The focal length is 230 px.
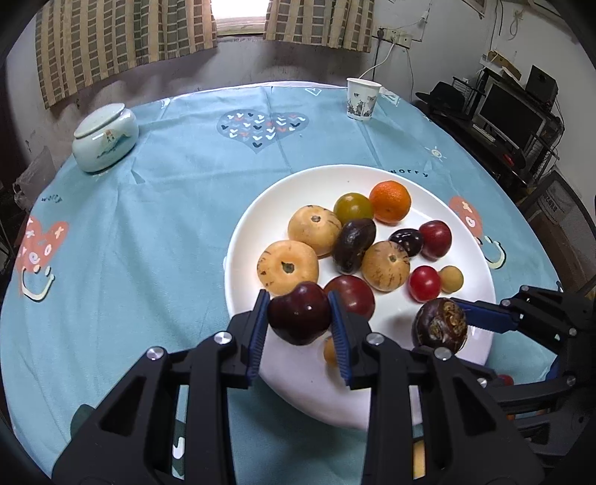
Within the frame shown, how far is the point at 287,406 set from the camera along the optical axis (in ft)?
0.426

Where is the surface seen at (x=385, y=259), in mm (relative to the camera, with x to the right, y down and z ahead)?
(69, 17, 170)

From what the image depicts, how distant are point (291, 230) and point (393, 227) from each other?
0.391ft

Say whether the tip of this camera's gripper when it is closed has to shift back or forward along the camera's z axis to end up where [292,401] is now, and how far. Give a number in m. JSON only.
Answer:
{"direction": "back", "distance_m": 0.022}

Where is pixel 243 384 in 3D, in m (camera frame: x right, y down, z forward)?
(-0.018, 0.050, 0.064)

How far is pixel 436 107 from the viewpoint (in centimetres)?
88.2

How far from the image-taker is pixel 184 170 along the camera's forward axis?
0.273m

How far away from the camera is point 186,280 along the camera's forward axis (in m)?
0.182

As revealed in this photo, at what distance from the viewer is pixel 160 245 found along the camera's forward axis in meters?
0.199

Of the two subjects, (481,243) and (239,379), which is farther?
(481,243)

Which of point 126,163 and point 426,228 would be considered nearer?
point 426,228

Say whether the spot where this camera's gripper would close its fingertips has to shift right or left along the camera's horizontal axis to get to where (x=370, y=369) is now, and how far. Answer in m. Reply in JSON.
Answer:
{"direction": "right", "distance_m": 0.025}

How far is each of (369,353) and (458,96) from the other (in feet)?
4.395

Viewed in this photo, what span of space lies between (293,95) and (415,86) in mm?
1021

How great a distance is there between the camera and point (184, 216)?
225 mm

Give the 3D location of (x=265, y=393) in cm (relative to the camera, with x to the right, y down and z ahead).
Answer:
(-2.3, 11.1, 13.4)

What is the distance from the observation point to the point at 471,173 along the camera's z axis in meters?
0.326

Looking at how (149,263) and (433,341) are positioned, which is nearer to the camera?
(433,341)

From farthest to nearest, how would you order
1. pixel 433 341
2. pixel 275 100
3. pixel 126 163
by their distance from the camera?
pixel 275 100
pixel 126 163
pixel 433 341

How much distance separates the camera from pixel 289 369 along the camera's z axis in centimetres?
13.5

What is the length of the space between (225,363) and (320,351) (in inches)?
4.10

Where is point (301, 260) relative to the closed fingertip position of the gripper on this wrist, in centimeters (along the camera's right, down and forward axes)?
(0.3, -1.8, 3.4)

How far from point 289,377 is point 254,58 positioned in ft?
3.540

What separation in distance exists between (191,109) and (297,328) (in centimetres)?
48.1

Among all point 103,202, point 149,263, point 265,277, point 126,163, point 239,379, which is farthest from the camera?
point 126,163

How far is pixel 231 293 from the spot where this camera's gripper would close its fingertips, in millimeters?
48

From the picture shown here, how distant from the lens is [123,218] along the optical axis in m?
0.212
